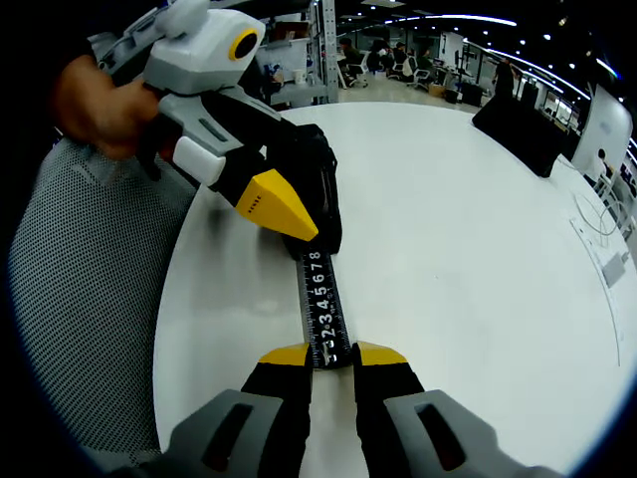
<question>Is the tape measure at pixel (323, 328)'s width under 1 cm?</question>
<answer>nope</answer>
